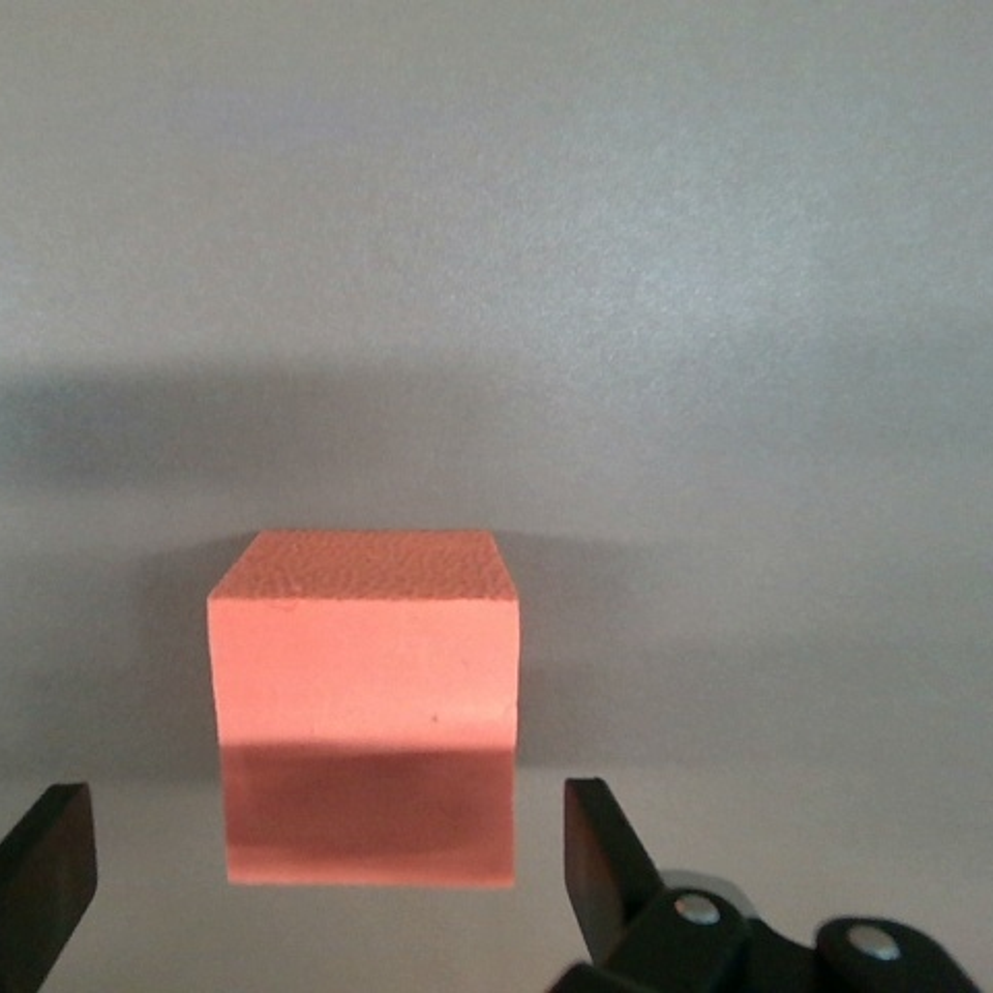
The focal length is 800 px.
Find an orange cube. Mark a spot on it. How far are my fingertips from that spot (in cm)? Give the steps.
Where the fingertips would meet: at (330, 791), depth ≈ 16.4 cm
Orange cube: at (363, 706), depth ≈ 15.3 cm
Ahead = object depth - fingertip depth = 15.3 - 16.4 = -1.1 cm
Right of the fingertips ≈ 0.7 cm
Down from the fingertips ≈ -2.0 cm
Total distance = √(ahead² + right² + down²) = √((-1.1)² + 0.7² + (-2.0)²) = 2.4 cm
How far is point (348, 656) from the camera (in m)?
0.15
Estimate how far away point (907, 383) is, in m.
0.20
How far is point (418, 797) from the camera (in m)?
0.16
